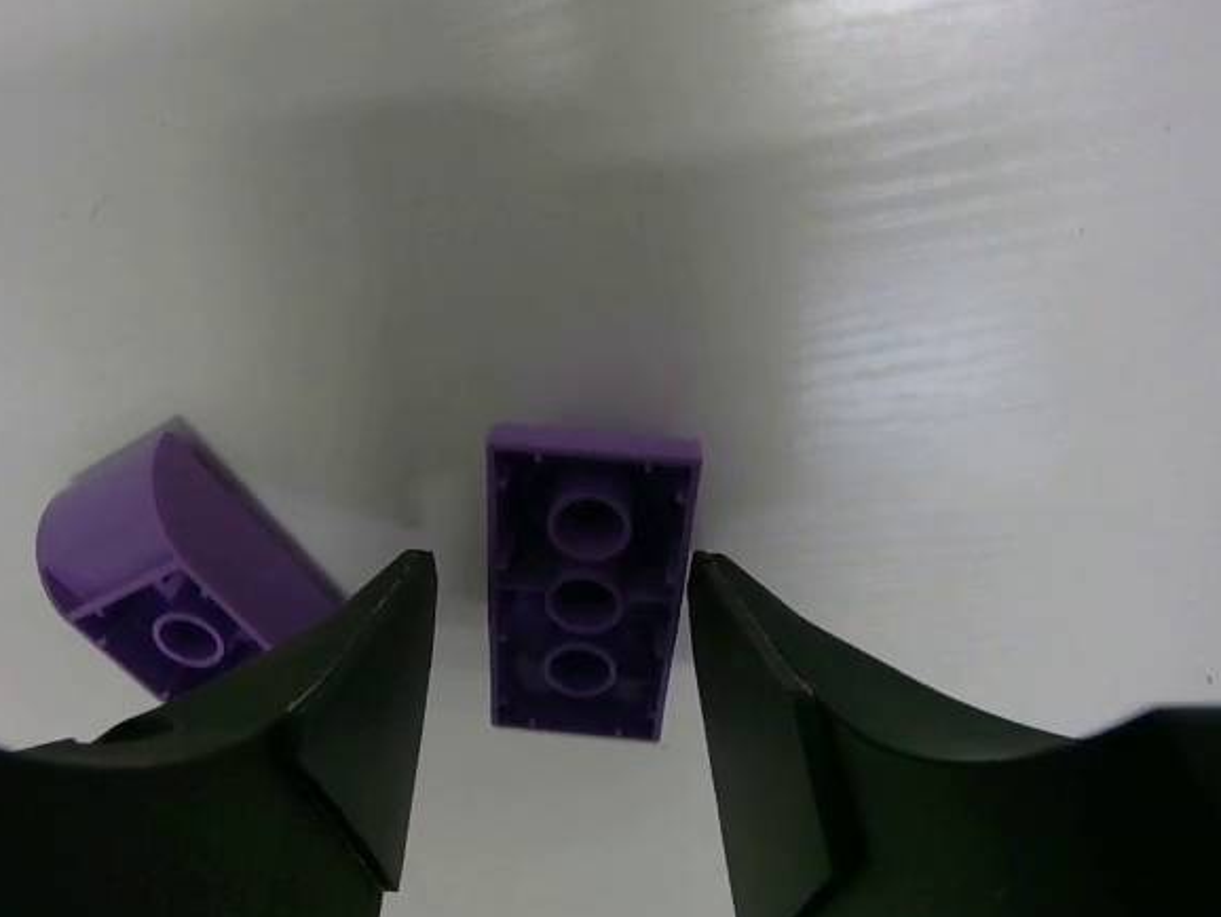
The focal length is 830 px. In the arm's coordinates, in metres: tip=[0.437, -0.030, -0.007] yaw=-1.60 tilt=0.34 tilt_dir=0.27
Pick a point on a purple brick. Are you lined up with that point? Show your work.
Purple brick: pixel (592, 558)
Where the gripper would land: (561, 561)
Offset right in the picture ≈ 0.006 m
Offset up in the picture ≈ 0.008 m
Picture right, in the arm's axes = (cos(yaw), sin(yaw)) = (cos(-1.60), sin(-1.60)) = (-0.029, -1.000)
Picture up, in the arm's axes = (-sin(yaw), cos(yaw)) = (1.000, -0.029)
Move = offset right * picture right + offset up * picture up = 0.006 * (-0.029, -1.000) + 0.008 * (1.000, -0.029) = (0.008, -0.006) m
New position = tip + move = (0.437, -0.030) + (0.008, -0.006) = (0.445, -0.036) m
Length of the move = sqrt(0.008^2 + (-0.006)^2) = 0.010 m
Lined up (within 0.02 m)? 0.010 < 0.02, so yes
